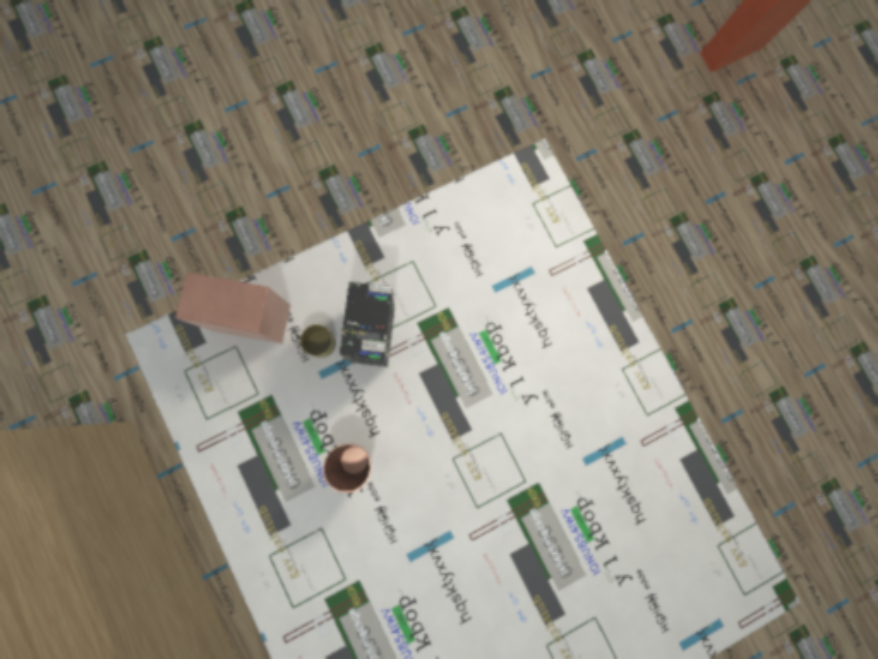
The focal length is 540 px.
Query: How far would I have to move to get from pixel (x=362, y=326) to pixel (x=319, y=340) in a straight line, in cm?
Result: 15
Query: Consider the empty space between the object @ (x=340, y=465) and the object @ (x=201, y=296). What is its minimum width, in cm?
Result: 15
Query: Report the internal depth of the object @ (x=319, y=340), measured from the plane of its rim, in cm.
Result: 4
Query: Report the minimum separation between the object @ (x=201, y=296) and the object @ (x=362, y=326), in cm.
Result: 9
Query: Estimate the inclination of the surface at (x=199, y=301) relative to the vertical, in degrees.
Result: 90
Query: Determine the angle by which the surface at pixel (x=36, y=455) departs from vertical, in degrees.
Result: 0
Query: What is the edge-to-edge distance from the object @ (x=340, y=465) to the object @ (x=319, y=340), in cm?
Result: 11
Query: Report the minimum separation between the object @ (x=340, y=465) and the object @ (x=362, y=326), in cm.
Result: 10
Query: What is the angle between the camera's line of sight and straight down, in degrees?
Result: 8
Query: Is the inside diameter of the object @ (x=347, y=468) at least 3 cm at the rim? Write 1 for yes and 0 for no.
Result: 1
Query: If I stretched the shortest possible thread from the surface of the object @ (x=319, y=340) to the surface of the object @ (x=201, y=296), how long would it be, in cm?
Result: 3
